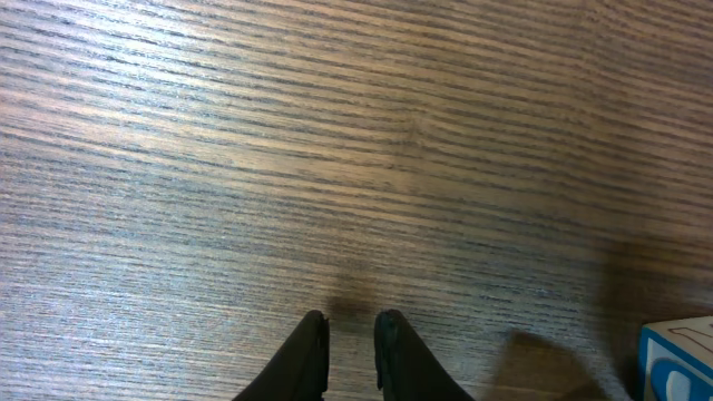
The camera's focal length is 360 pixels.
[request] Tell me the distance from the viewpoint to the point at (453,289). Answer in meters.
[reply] Somewhere near 0.105 m.
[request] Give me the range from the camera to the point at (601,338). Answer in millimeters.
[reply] It's about 111 mm away.
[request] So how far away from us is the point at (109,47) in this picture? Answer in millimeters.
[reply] About 88 mm.
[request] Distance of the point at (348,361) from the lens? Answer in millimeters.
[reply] It's about 108 mm away.
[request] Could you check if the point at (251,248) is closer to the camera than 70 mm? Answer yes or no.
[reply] No
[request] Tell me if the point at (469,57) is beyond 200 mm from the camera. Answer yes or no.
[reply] No
